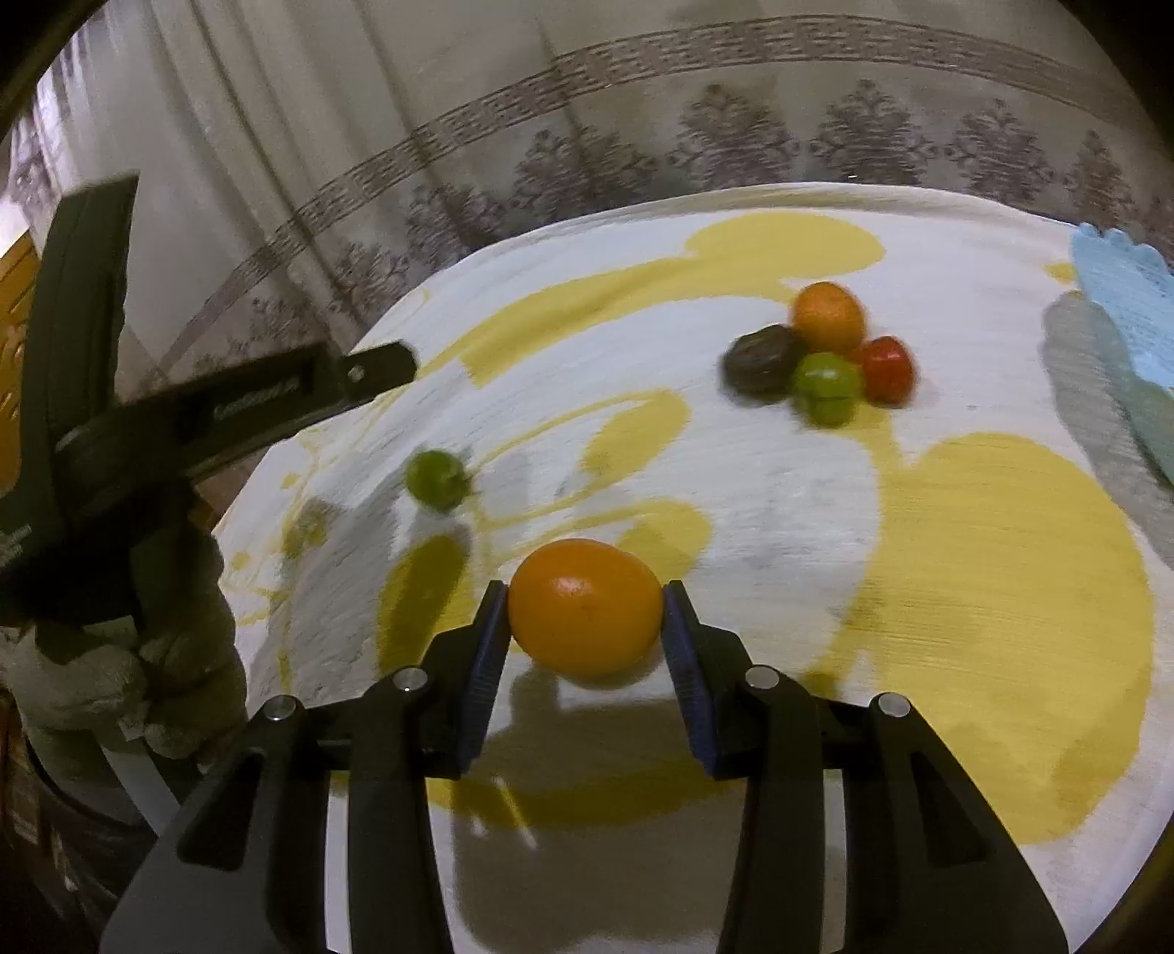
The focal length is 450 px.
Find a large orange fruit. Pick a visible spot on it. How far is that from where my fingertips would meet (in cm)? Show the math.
Where the fingertips would meet: at (587, 606), depth ≈ 12.9 cm
Large orange fruit: at (585, 606), depth ≈ 10.7 cm
Forward = object depth − fingertip depth = 10.7 − 12.9 = -2.2 cm
Right of the fingertips ≈ -0.1 cm
Down from the fingertips ≈ -0.6 cm
Distance = √(forward² + right² + down²) = √((-2.2)² + (-0.1)² + (-0.6)²) = 2.3 cm
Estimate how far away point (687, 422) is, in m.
0.196
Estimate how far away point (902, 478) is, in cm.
14.0
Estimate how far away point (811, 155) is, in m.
0.315
